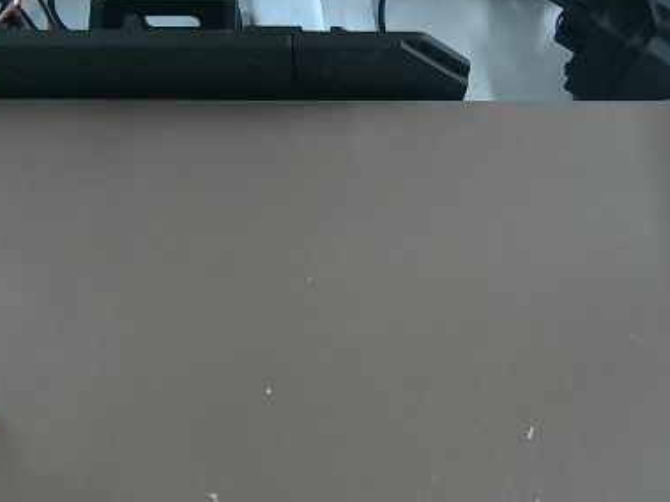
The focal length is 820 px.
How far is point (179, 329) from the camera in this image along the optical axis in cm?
46.3

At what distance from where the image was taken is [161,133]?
49.9 cm

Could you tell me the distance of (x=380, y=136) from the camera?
1.641ft

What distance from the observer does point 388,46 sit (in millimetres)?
464

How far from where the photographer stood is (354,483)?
0.439 meters

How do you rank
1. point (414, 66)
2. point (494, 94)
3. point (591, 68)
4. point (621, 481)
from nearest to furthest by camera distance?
point (621, 481)
point (414, 66)
point (591, 68)
point (494, 94)

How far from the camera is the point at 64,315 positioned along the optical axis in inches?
18.30

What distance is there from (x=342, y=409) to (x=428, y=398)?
0.048 metres

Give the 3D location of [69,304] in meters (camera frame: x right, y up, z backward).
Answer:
(-0.148, -0.030, -0.467)

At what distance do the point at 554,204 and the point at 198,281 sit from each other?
0.703 ft

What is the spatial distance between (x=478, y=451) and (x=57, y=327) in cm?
24.2

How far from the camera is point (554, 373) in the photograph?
45.8 centimetres

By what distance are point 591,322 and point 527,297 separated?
39mm

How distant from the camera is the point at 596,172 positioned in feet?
1.625

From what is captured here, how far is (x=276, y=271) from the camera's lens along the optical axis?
47.4 centimetres

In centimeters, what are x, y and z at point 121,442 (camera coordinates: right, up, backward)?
(-11.4, -10.3, -44.4)

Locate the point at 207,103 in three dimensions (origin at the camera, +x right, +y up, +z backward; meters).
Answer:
(-0.077, 0.090, -0.506)

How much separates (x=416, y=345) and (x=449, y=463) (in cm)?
6.7

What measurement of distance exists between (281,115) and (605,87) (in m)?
0.229

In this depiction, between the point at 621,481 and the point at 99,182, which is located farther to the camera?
the point at 99,182

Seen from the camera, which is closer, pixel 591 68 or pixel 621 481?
pixel 621 481

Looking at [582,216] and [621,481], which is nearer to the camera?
[621,481]

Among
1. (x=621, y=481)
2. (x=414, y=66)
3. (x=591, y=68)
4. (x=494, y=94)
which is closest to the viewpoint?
(x=621, y=481)
